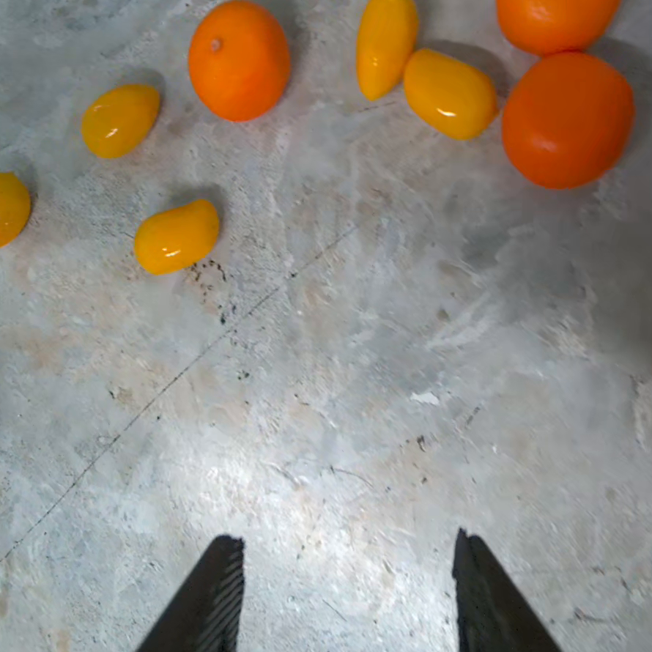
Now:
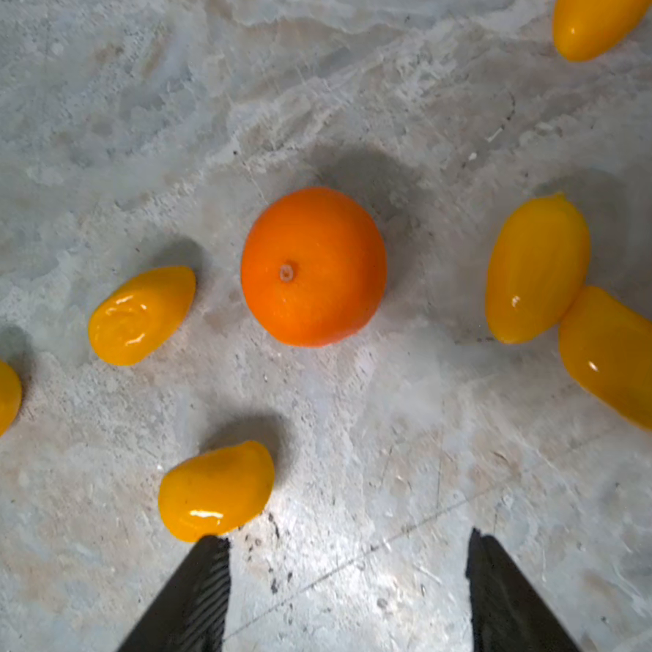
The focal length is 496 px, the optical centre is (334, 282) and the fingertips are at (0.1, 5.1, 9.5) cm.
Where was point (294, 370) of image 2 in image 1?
[233, 154]
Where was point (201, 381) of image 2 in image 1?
[165, 174]
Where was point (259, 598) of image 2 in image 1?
[212, 330]
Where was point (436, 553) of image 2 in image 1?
[337, 270]
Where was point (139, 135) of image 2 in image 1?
[118, 2]
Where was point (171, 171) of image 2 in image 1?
[141, 24]
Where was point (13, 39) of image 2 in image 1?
out of view
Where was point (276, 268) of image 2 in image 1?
[208, 43]
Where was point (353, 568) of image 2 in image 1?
[279, 293]
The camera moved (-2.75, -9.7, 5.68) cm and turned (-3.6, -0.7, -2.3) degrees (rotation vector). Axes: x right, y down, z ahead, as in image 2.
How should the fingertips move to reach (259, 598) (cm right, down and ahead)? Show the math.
Match in image 1: (212, 330)
Lens distortion: small
Corrected for the turn = (212, 330) rotated by (3.6, 0.7, 2.3) degrees = (218, 294)
Disparity in y = 294 - 598 = -304 px
Pixels from centre = 294 - 282 = 12 px
Depth = (focal length * move down - pixels from centre * move ahead) / disparity = (496 * (-9.7) - 12 * 5.68) / (-304) = (-4811.2 - 68.16) / (-304) = -4879.36 / (-304) = 16.1 cm
Right of the camera ~ -2.4 cm
Down from the camera ~ 9.6 cm
From the fingertips = (right, down, depth) - fingertips = (-2.4, 9.6, 16.1) - (0.1, 5.1, 9.5) = (-2.5, 4.5, 6.6) cm
Between the fingers? no
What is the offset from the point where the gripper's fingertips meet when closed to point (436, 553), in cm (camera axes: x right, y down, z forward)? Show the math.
Match in image 1: (337, 270)
Lens distortion: small
Corrected for the turn = (337, 270) rotated by (3.6, 0.7, 2.3) degrees = (344, 239)
Disparity in y = 239 - 553 = -314 px
Pixels from centre = 239 - 282 = -43 px
Depth = (focal length * move down - pixels from centre * move ahead) / disparity = (496 * (-9.7) - (-43) * 5.68) / (-314) = (-4811.2 - (-244.24)) / (-314) = -4566.96 / (-314) = 14.5 cm
Right of the camera ~ 3.0 cm
Down from the camera ~ 7.4 cm
From the fingertips = (right, down, depth) - fingertips = (3.0, 7.4, 14.5) - (0.1, 5.1, 9.5) = (2.9, 2.3, 5.0) cm
Between the fingers? no
